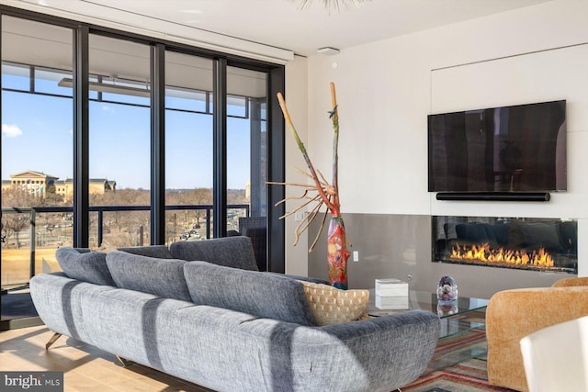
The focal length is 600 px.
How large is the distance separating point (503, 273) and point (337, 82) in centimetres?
291

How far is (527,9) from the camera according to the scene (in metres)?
5.40

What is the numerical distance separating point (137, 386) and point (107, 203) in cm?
249

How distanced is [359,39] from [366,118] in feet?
2.82

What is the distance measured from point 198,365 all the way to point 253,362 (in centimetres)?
43

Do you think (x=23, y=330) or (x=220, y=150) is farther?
(x=220, y=150)

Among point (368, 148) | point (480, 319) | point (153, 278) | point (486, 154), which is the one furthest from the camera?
point (368, 148)

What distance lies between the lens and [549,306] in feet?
10.3

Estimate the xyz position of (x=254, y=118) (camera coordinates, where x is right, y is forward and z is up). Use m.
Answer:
(-0.45, 7.02, 0.90)

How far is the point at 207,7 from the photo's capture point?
17.8 feet

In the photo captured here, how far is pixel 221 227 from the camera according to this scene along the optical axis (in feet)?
21.4

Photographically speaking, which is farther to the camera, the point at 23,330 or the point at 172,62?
the point at 172,62

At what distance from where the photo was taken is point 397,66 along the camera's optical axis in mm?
6445

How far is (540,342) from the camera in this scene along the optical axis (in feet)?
3.98

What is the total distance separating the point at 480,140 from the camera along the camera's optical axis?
5.74 metres

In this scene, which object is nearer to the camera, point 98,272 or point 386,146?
point 98,272

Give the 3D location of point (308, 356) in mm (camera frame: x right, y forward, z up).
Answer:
(57, 2428, -647)

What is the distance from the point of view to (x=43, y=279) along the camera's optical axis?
4.15 metres

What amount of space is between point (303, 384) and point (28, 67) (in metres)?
3.96

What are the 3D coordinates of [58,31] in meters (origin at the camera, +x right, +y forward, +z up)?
(-2.07, 5.30, 1.45)

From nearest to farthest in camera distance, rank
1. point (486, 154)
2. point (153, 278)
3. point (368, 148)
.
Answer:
point (153, 278) < point (486, 154) < point (368, 148)

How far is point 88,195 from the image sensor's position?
5.44 metres

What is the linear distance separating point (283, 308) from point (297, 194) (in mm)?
4603
